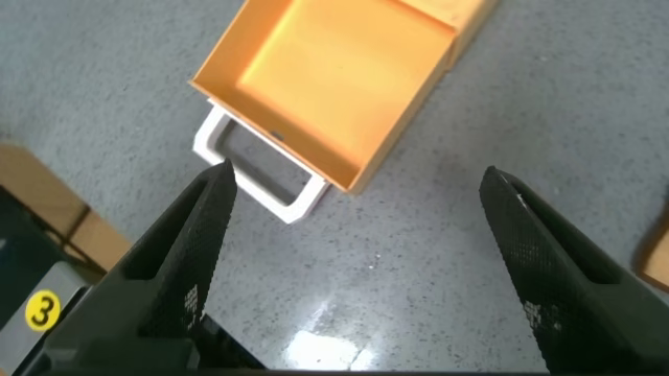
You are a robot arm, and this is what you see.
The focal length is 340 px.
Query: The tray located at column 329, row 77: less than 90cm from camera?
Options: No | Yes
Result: Yes
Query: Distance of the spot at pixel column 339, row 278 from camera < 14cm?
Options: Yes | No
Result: No
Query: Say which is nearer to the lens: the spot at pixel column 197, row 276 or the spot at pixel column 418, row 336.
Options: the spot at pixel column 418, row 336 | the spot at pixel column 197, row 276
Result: the spot at pixel column 197, row 276
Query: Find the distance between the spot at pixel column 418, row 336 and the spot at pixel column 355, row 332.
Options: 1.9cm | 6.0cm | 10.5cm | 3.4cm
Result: 6.0cm
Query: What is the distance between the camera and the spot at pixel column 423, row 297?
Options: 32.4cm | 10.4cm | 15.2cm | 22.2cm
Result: 32.4cm
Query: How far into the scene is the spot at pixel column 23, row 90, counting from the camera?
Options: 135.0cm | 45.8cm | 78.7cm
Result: 45.8cm
